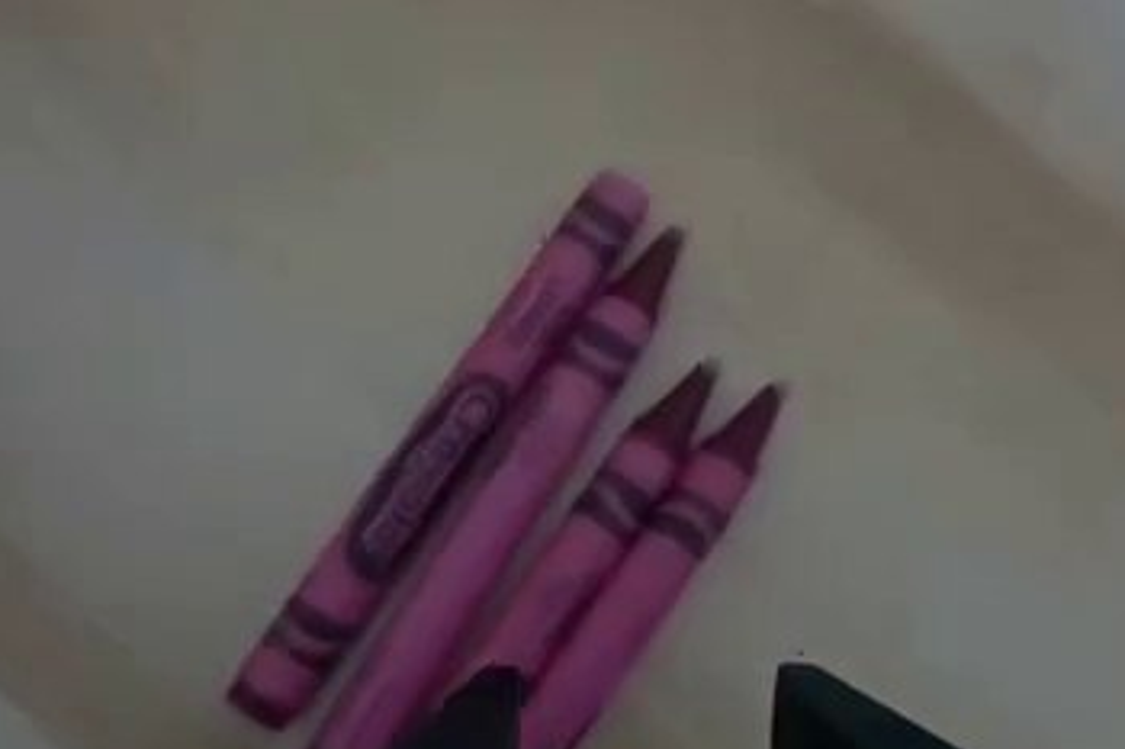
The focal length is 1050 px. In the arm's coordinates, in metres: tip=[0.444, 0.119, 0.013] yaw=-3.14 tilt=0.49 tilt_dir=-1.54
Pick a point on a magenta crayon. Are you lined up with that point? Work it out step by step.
Magenta crayon: pixel (335, 599)
Where the gripper would land: (647, 688)
Gap right in the picture ≈ -0.038 m
Gap up in the picture ≈ 0.010 m
Picture right, in the arm's axes = (cos(yaw), sin(yaw)) = (cos(-3.14), sin(-3.14)) = (-1.000, -0.002)
Picture up, in the arm's axes = (-sin(yaw), cos(yaw)) = (0.002, -1.000)
Move = gap right × picture right + gap up × picture up = -0.038 × (-1.000, -0.002) + 0.010 × (0.002, -1.000) = (0.038, -0.010) m
Target = tip + move = (0.444, 0.119) + (0.038, -0.010) = (0.482, 0.109) m
Length of the move = √(0.038² + (-0.010)²) = 0.039 m
Lined up (within 0.02 m)? 0.039 ≥ 0.02, so no
